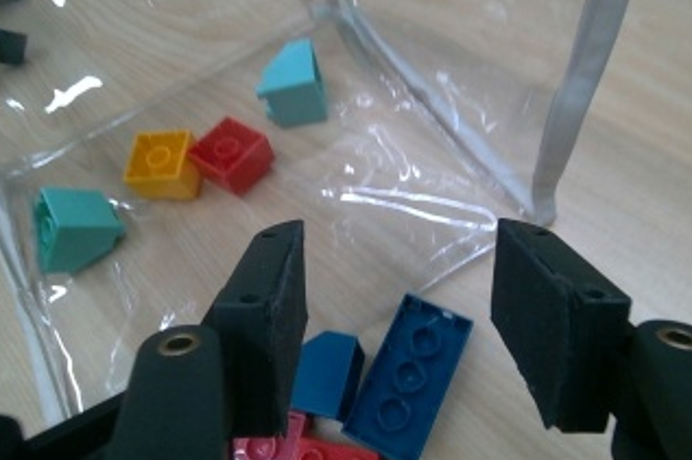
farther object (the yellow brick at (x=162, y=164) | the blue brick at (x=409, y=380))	The yellow brick
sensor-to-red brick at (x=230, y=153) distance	0.243 m
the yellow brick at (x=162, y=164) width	0.038 m
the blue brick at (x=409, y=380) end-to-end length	0.063 m
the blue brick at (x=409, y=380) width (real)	0.031 m
